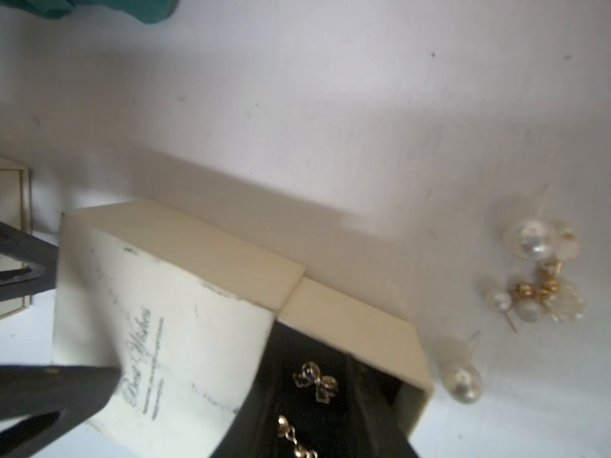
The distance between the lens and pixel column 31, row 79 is 0.12 m.
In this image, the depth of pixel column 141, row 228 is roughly 0.09 m.
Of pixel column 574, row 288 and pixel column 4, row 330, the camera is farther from pixel column 4, row 330.
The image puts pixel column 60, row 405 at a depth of 0.07 m.
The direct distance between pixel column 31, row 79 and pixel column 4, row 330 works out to 0.14 m.
